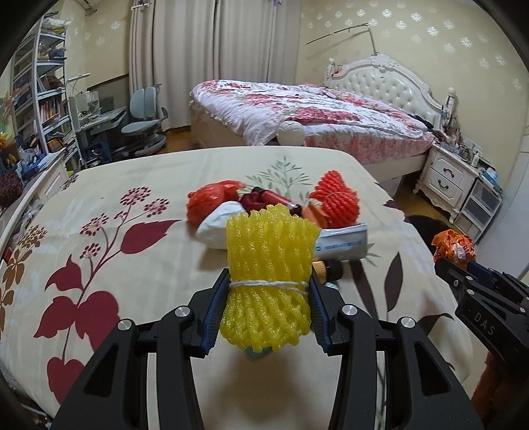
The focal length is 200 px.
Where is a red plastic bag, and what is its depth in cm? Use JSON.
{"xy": [208, 197], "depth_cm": 21.1}
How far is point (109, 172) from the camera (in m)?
0.353
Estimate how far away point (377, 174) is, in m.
1.097
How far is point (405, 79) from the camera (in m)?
1.424
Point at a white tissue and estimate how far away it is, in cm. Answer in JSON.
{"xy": [212, 230], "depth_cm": 18.4}
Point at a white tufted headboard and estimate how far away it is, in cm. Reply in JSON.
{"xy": [377, 76], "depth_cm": 170.9}
